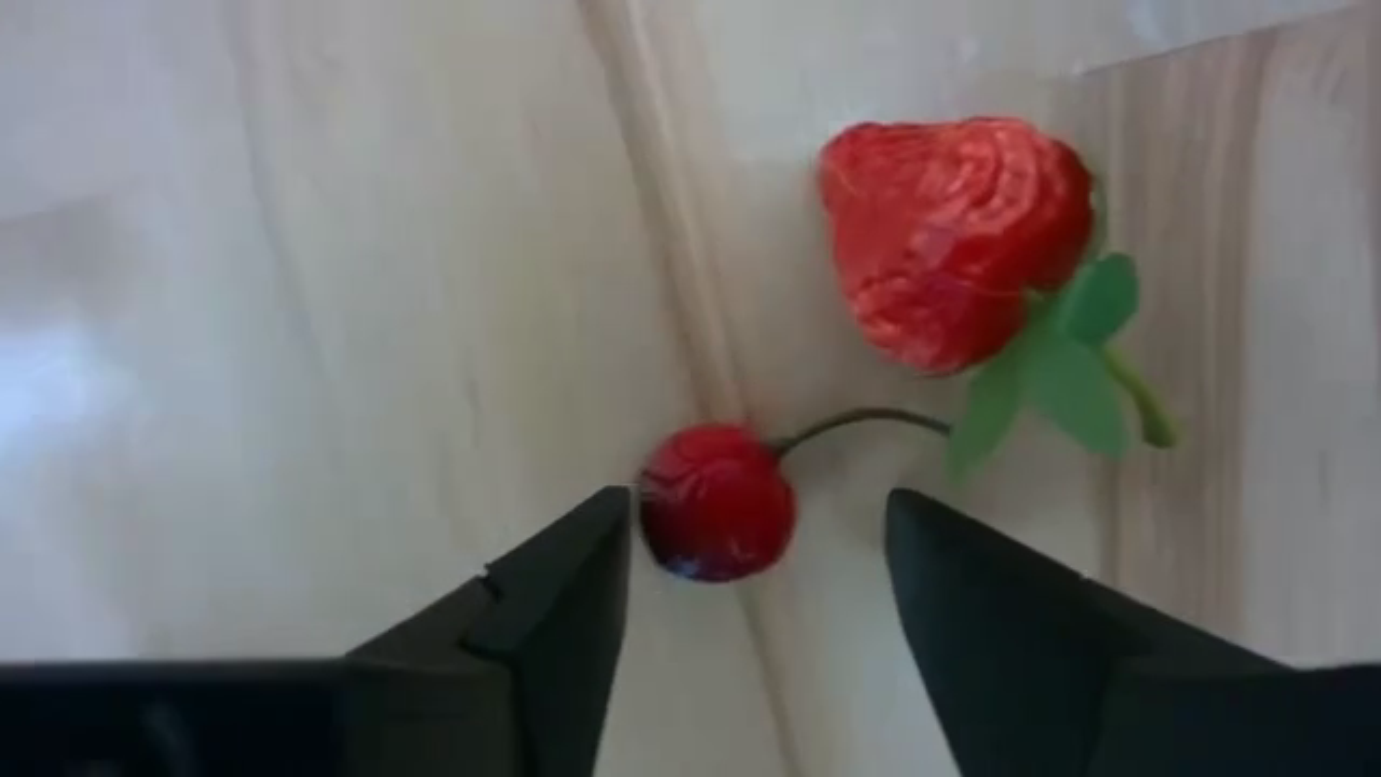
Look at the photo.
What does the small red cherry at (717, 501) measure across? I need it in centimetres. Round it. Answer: That'd be about 2 centimetres.
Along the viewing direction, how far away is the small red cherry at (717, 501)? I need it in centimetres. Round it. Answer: About 9 centimetres from the camera.
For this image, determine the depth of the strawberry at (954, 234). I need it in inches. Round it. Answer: 3 inches, roughly.
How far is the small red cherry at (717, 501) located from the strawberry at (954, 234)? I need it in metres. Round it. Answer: 0.04 metres or so.
